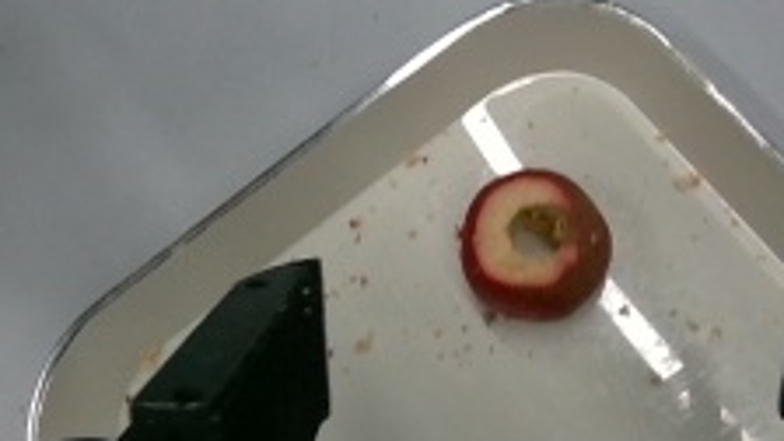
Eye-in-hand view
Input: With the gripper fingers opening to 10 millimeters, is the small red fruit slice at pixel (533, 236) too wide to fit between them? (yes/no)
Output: yes
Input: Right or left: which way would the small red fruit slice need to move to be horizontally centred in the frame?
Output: left
